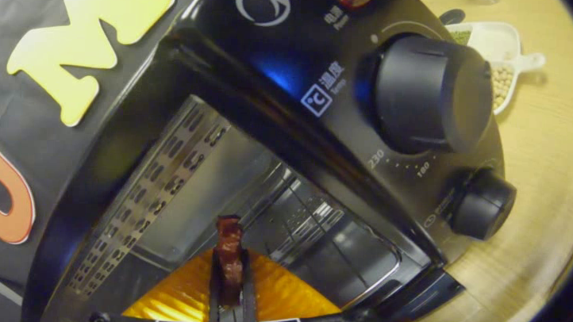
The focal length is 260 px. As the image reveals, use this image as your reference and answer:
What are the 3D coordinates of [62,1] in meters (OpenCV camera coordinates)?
(-0.484, -0.431, 0.285)

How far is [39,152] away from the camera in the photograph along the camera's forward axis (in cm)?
33.8

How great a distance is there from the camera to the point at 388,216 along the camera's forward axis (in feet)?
0.252

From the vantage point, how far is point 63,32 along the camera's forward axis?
0.311 meters

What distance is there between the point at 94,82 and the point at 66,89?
0.070 metres

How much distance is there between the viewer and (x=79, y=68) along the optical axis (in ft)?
1.125

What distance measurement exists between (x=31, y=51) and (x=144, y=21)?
11.84 inches

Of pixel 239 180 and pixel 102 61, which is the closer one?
pixel 239 180

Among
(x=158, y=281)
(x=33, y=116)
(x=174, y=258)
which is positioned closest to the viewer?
(x=158, y=281)

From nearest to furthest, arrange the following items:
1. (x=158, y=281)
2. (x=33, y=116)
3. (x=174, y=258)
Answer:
(x=158, y=281), (x=174, y=258), (x=33, y=116)

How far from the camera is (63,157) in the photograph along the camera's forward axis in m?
0.360

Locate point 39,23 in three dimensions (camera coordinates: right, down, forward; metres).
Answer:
(-0.543, -0.372, 0.278)

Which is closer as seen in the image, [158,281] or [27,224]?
[158,281]

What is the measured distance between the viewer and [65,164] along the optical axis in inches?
14.31

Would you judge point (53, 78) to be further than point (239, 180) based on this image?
Yes

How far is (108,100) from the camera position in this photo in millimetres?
374

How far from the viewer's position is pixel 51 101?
0.334 meters

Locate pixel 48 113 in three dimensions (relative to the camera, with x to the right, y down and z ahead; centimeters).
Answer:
(-46.8, -10.7, 33.6)

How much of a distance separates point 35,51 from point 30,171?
1.044ft

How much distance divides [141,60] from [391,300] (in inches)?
20.37

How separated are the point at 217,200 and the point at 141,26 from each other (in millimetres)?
404

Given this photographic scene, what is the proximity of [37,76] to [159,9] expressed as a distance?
317 millimetres

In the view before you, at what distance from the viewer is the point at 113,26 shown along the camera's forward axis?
347 millimetres
